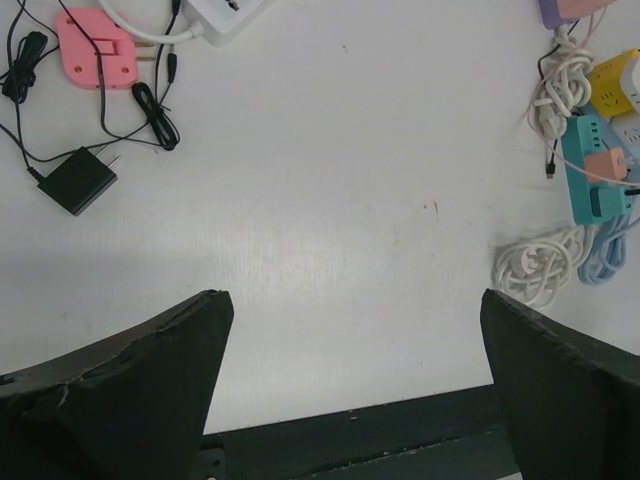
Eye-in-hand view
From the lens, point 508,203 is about 57cm away.
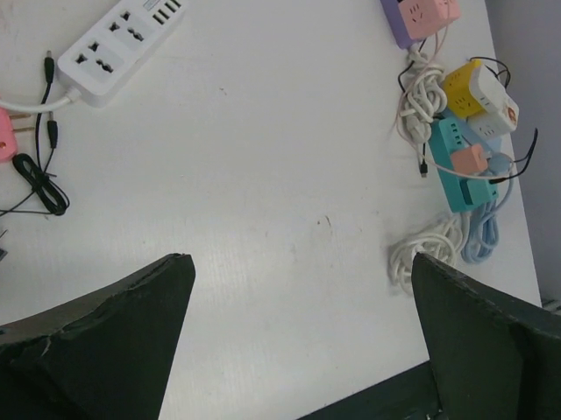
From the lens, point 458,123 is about 62cm away.
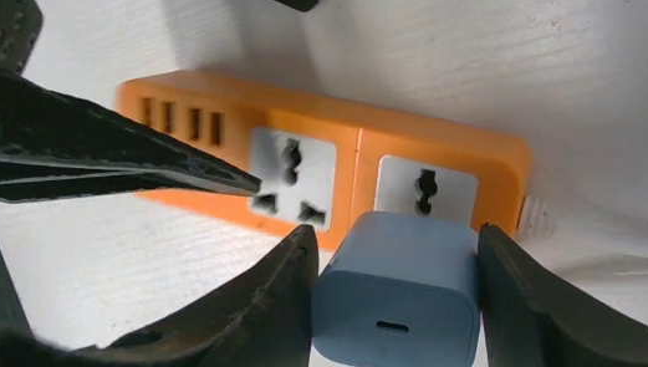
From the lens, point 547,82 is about 18cm away.
